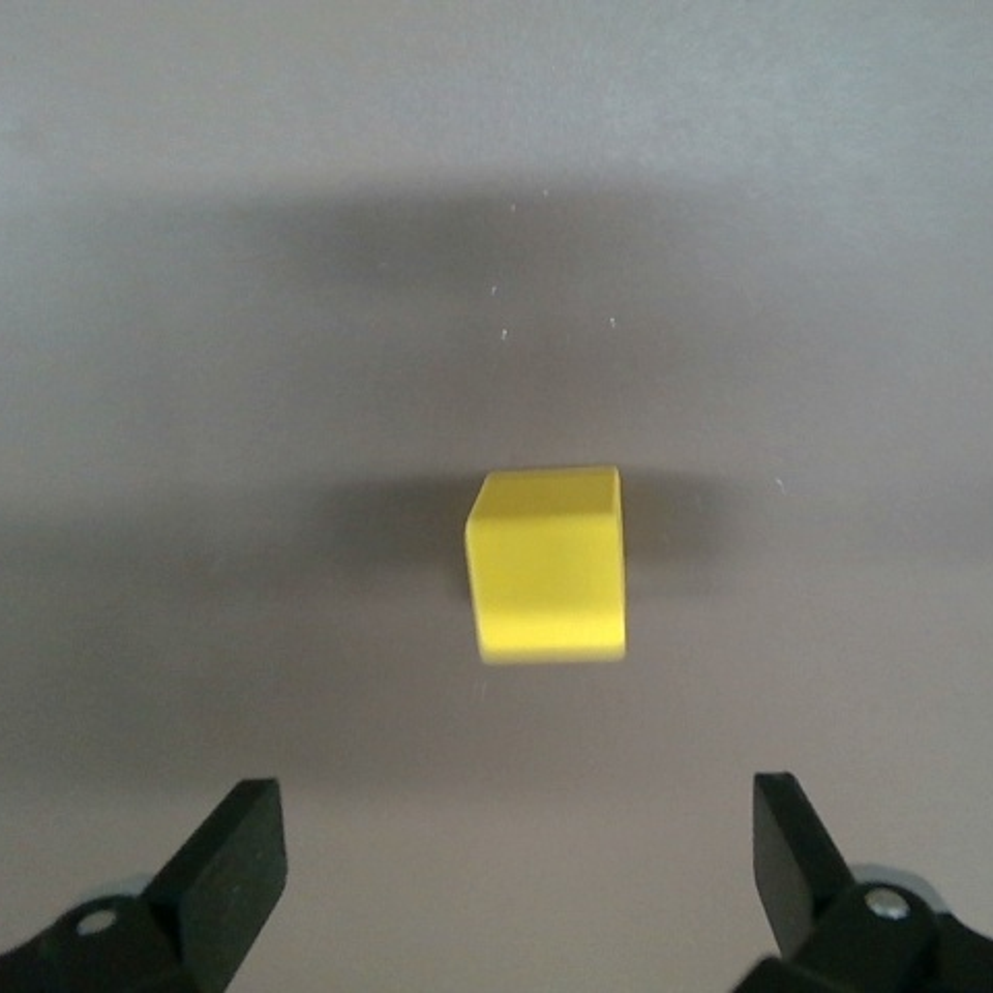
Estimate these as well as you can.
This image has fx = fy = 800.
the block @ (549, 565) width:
0.052 m.
